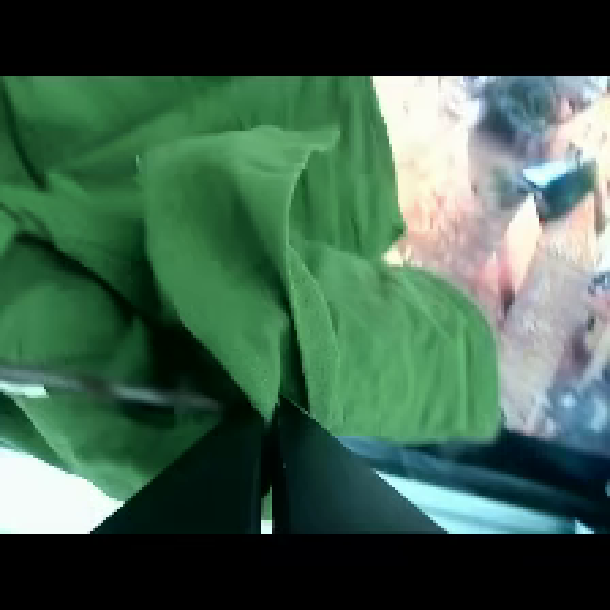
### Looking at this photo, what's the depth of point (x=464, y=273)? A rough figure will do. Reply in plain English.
From the lens, point (x=464, y=273) is about 45 centimeters away.

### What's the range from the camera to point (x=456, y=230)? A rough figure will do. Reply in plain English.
The distance from the camera to point (x=456, y=230) is 44 centimeters.

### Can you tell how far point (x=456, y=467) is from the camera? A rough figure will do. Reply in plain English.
The depth of point (x=456, y=467) is 49 centimeters.

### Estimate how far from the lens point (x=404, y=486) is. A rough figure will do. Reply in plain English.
Relative to the camera, point (x=404, y=486) sits at a depth of 49 centimeters.

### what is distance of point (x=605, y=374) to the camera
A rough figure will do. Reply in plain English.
The photo places point (x=605, y=374) at a depth of 48 centimeters.

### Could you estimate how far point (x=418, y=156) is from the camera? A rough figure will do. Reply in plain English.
Measured from the camera, point (x=418, y=156) is 43 centimeters away.

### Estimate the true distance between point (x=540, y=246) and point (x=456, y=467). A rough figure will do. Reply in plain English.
Going straight from point (x=540, y=246) to point (x=456, y=467) covers 18 centimeters.

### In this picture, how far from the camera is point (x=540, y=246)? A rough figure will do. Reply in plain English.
The z-distance from the camera to point (x=540, y=246) is 45 centimeters.

